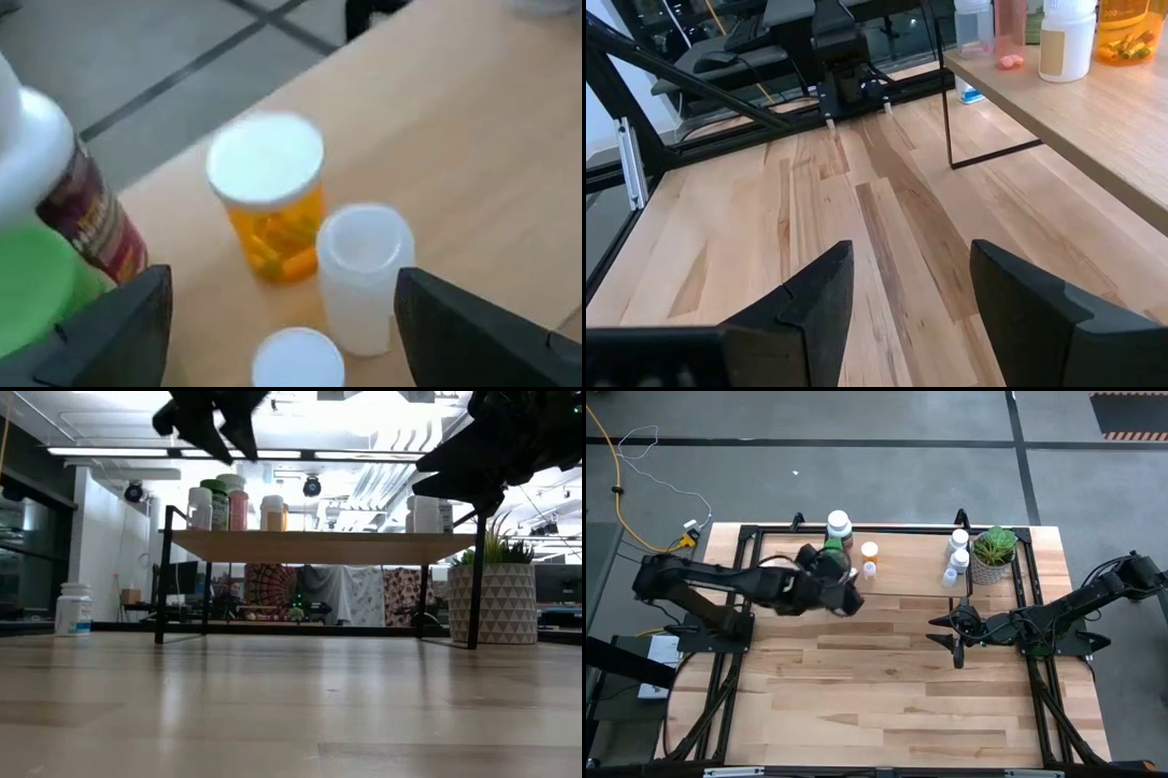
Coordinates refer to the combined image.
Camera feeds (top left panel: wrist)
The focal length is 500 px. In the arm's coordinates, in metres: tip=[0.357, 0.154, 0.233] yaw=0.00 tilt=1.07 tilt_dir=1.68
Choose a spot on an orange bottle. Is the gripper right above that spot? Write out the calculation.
Orange bottle: pixel (269, 201)
Spot straight below the gripper: (316, 373)
Error right in the picture ≈ -0.010 m
Error up in the picture ≈ 0.057 m
Picture right, in the arm's axes = (cos(yaw), sin(yaw)) = (cos(0.00), sin(0.00)) = (1.000, 0.000)
Picture up, in the arm's axes = (-sin(yaw), cos(yaw)) = (0.000, 1.000)
Move = error right × picture right + error up × picture up = -0.010 × (1.000, 0.000) + 0.057 × (0.000, 1.000) = (-0.010, 0.057) m
New position = tip + move = (0.357, 0.154) + (-0.010, 0.057) = (0.347, 0.211) m
Distance to move = √((-0.010)² + 0.057²) = 0.058 m
Lined up (within 0.02 m)? 0.058 ≥ 0.02, so no
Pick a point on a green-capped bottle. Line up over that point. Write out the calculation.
Green-capped bottle: pixel (0, 301)
Spot straight below the gripper: (316, 373)
Error right in the picture ≈ -0.076 m
Error up in the picture ≈ 0.008 m
Picture right, in the arm's axes = (cos(yaw), sin(yaw)) = (cos(0.00), sin(0.00)) = (1.000, 0.000)
Picture up, in the arm's axes = (-sin(yaw), cos(yaw)) = (0.000, 1.000)
Move = error right × picture right + error up × picture up = -0.076 × (1.000, 0.000) + 0.008 × (0.000, 1.000) = (-0.076, 0.008) m
New position = tip + move = (0.357, 0.154) + (-0.076, 0.008) = (0.281, 0.162) m
Distance to move = √((-0.076)² + 0.008²) = 0.076 m
Lined up to begin with (within 0.02 m)? 0.076 ≥ 0.02, so no
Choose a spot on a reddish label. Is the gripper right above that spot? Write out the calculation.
Reddish label: pixel (104, 219)
Spot straight below the gripper: (316, 373)
Error right in the picture ≈ -0.074 m
Error up in the picture ≈ 0.063 m
Picture right, in the arm's axes = (cos(yaw), sin(yaw)) = (cos(0.00), sin(0.00)) = (1.000, 0.000)
Picture up, in the arm's axes = (-sin(yaw), cos(yaw)) = (0.000, 1.000)
Move = error right × picture right + error up × picture up = -0.074 × (1.000, 0.000) + 0.063 × (0.000, 1.000) = (-0.074, 0.063) m
New position = tip + move = (0.357, 0.154) + (-0.074, 0.063) = (0.283, 0.217) m
Distance to move = √((-0.074)² + 0.063²) = 0.097 m
Lined up (within 0.02 m)? 0.097 ≥ 0.02, so no
